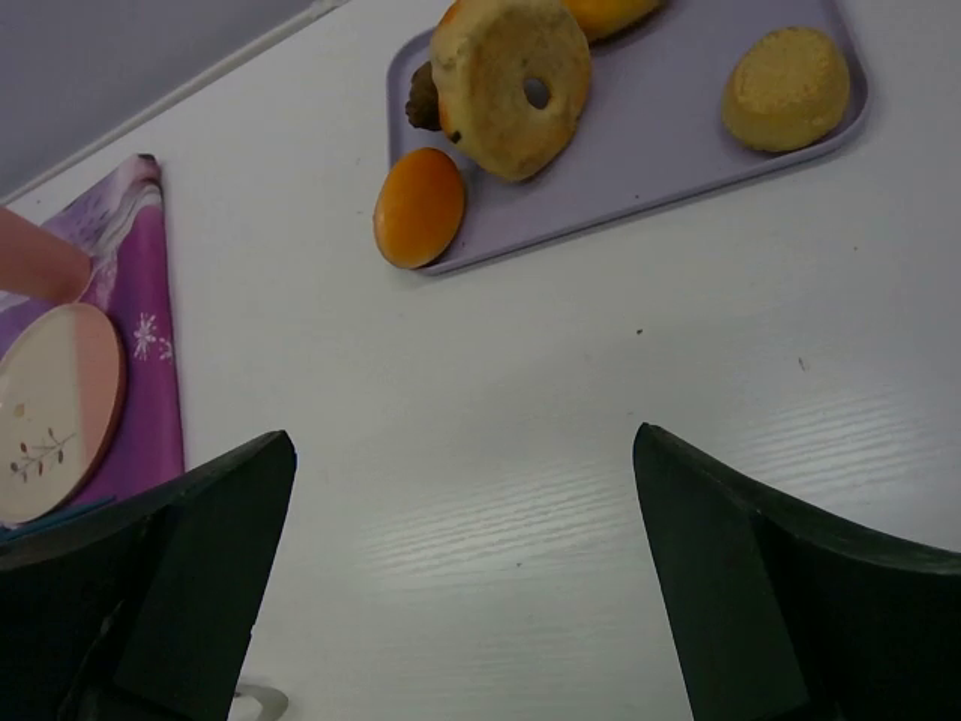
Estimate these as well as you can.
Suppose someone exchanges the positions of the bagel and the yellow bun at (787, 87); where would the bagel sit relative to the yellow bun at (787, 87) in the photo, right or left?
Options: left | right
right
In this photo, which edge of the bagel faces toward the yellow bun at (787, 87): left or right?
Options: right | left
right
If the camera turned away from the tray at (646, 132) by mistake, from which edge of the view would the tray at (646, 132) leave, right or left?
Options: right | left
right
